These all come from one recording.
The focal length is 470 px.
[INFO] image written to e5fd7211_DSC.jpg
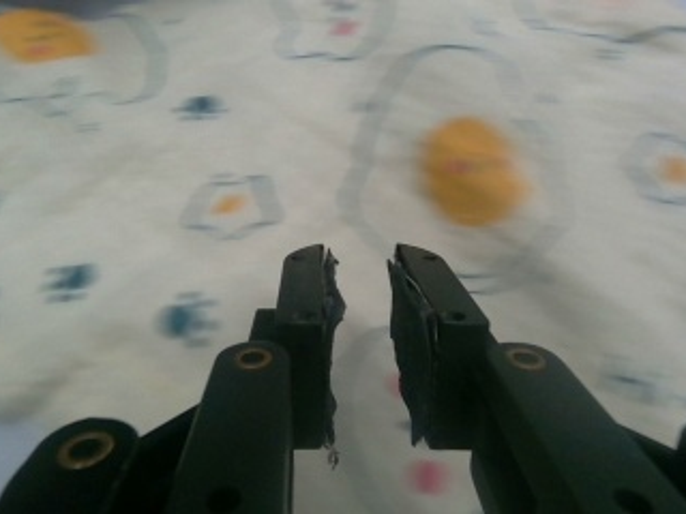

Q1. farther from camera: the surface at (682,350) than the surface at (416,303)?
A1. Yes

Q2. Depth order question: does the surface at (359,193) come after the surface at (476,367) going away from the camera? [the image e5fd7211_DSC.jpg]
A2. Yes

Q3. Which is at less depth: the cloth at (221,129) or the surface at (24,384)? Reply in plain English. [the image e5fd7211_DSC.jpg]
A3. I'd say the surface at (24,384).

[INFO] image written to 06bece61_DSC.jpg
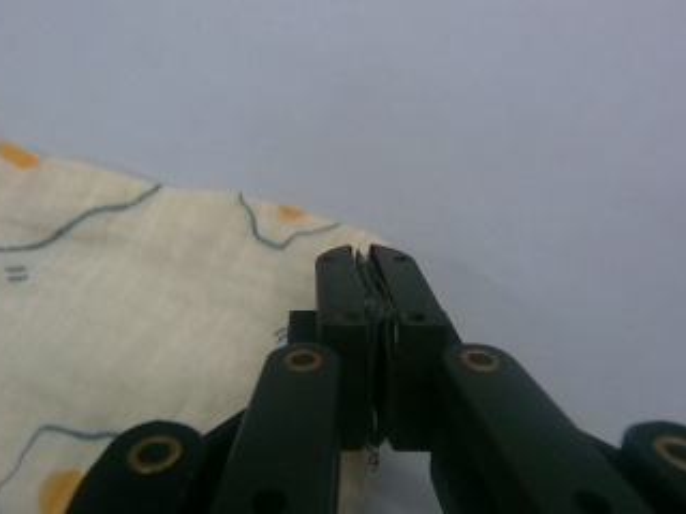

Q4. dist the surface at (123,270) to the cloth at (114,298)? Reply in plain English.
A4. About 0.8 cm, straight-line.

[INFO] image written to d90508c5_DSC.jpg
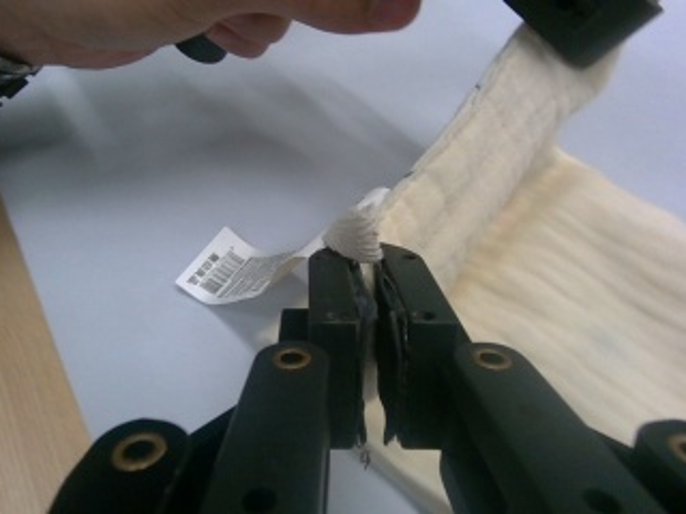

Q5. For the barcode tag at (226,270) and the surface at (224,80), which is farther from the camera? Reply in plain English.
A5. Probably the surface at (224,80).

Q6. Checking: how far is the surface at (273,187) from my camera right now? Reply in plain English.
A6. The surface at (273,187) sits about 20.1 cm away.

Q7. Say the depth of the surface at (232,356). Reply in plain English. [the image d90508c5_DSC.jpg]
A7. I'd estimate 15.9 cm.

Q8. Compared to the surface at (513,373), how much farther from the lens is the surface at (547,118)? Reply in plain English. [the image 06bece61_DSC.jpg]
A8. That's about 7.9 cm.

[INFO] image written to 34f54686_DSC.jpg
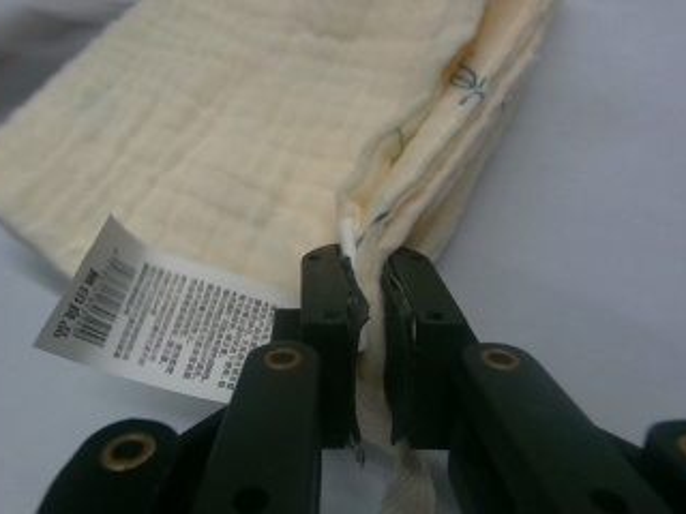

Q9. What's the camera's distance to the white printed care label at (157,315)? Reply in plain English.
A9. Close to 10.3 cm.

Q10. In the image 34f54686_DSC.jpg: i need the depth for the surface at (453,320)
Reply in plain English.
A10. The camera is 7.5 cm from the surface at (453,320).

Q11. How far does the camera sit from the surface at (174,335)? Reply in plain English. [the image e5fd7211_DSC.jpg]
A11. I'd say 14.3 cm.

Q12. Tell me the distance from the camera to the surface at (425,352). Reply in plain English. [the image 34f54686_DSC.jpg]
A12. About 7.4 cm from the camera.

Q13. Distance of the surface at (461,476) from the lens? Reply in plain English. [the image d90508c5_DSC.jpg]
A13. Close to 6.9 cm.

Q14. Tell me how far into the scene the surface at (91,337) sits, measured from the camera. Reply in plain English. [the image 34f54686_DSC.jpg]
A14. Roughly 9.4 cm from the viewpoint.

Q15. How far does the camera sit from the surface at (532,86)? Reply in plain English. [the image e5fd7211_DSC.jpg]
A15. Close to 18.7 cm.

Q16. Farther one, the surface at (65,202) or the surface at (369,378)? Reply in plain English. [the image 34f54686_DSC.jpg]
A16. The surface at (65,202), by depth.

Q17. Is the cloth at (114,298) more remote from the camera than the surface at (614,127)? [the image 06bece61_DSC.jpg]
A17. No

